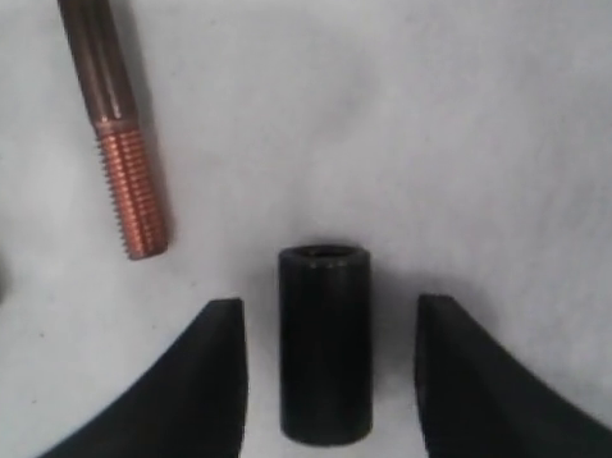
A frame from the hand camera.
**The sleeve at <325, 352> length, in cm? Digits only.**
3.7

**Can you estimate how wide the sleeve at <325, 352> actually is, in cm? Digits only.**
1.8

**Find the distance between the loose bolt at <99, 71> and the sleeve at <325, 352>. [cm] Digits only.**
7.1

